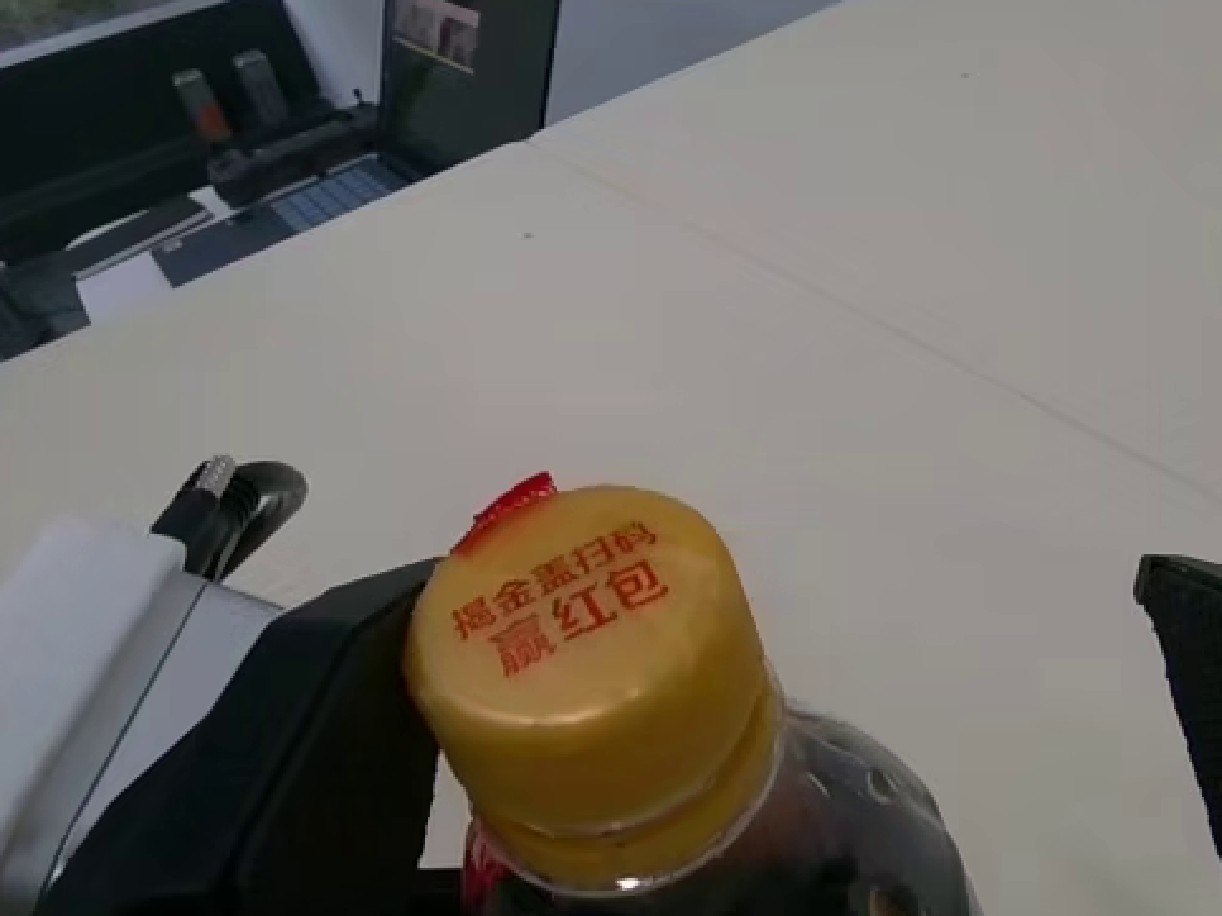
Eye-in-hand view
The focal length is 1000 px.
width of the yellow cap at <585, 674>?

2.7 cm

